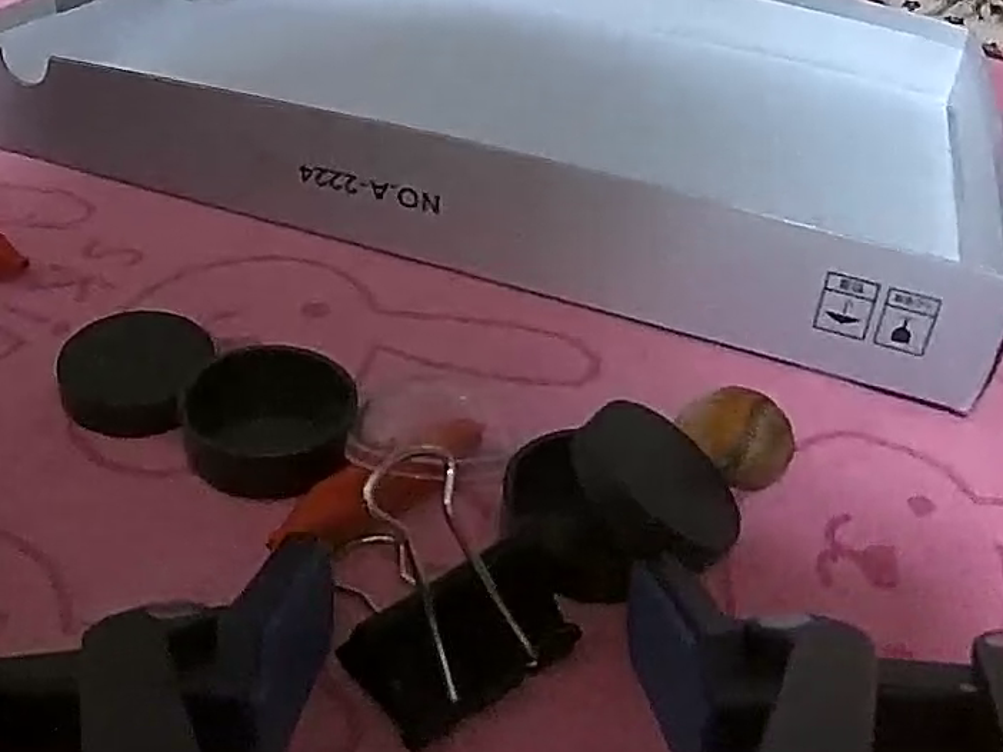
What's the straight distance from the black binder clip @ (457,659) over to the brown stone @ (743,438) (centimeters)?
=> 7.2 cm
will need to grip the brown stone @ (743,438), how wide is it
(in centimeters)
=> 2.1 cm
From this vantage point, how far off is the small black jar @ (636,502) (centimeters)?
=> 17.3 cm
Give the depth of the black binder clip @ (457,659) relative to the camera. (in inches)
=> 6.2 in
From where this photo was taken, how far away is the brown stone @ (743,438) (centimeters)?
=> 19.5 cm
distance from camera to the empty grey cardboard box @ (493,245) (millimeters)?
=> 252 mm
